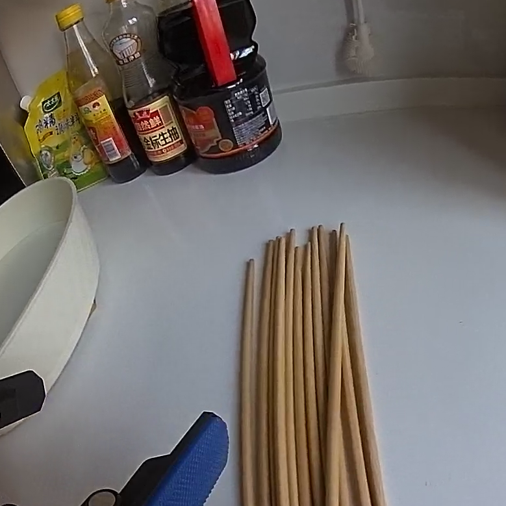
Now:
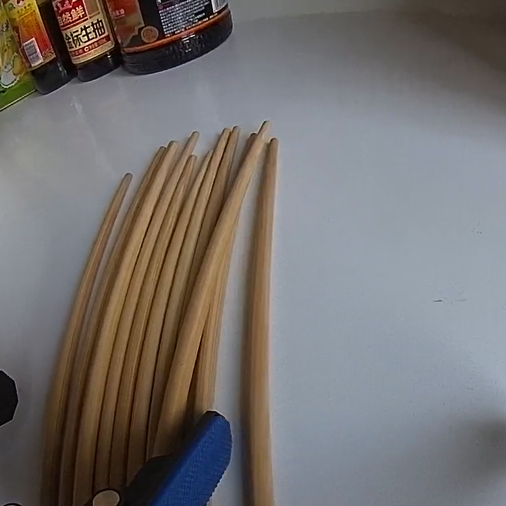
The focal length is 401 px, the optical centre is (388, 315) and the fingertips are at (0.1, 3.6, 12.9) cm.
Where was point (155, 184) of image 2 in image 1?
[280, 270]
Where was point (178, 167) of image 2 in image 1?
[290, 256]
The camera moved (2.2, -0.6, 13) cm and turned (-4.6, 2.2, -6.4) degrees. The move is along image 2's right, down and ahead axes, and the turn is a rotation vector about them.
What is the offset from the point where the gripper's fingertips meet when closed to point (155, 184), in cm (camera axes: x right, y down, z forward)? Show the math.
Same point in image 1: (280, 270)
Lens distortion: too large to triangulate
Depth by eye ~ 15.9 cm
Right of the camera ~ -11.0 cm
Down from the camera ~ -6.2 cm
Offset = (right, down, depth) - fingertips = (-11.0, -6.2, 15.9) - (0.1, 3.6, 12.9) = (-11.1, -9.8, 3.0) cm
Between the fingers? no
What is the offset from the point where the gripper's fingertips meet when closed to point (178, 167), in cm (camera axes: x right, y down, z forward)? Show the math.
Same point in image 1: (290, 256)
Lens distortion: too large to triangulate
Depth by eye ~ 16.8 cm
Right of the camera ~ -10.4 cm
Down from the camera ~ -7.3 cm
Offset = (right, down, depth) - fingertips = (-10.4, -7.3, 16.8) - (0.1, 3.6, 12.9) = (-10.5, -10.9, 3.9) cm
Between the fingers? no
